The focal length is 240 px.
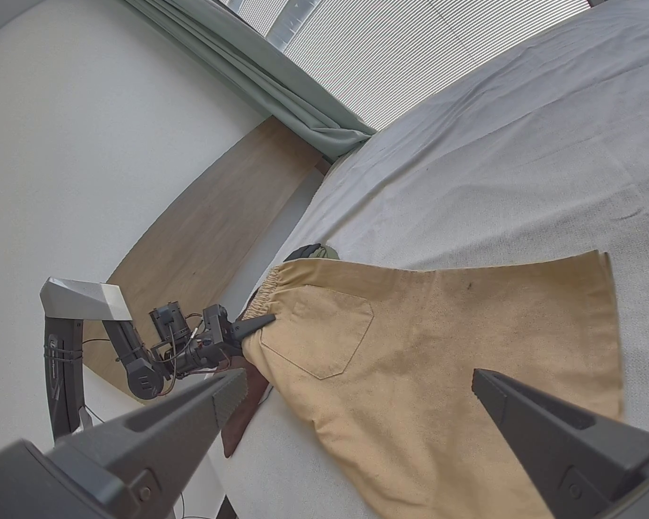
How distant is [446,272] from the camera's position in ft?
0.846

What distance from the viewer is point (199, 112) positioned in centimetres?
109.3

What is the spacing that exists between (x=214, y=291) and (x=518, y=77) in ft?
3.986

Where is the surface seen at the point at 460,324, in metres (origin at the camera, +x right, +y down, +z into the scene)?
(0.134, 0.066, 0.216)

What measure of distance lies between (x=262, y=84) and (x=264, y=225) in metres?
0.750

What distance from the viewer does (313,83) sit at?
1067mm

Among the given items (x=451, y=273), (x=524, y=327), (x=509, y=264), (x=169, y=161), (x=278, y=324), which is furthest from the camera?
(x=169, y=161)

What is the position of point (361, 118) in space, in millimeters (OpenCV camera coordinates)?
(181, -756, 1181)

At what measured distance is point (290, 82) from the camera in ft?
3.557

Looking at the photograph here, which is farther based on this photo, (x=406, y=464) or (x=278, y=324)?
(x=278, y=324)

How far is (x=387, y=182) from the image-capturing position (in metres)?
0.599

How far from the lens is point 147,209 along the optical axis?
88.8 centimetres

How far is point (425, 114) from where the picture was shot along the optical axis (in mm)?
751

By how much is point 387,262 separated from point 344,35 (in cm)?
115.5

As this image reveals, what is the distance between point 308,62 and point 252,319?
1261mm

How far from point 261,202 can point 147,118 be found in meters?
0.716

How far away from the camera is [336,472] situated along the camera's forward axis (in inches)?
8.97

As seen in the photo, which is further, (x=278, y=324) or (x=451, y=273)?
(x=278, y=324)

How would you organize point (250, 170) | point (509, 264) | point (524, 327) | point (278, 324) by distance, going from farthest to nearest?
point (250, 170) > point (278, 324) > point (509, 264) > point (524, 327)

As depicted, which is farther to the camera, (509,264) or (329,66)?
(329,66)

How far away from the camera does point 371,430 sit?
0.686 ft

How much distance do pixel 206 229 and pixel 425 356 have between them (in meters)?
0.990

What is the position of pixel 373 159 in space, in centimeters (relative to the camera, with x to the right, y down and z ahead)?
(17.9, -37.7, 86.8)
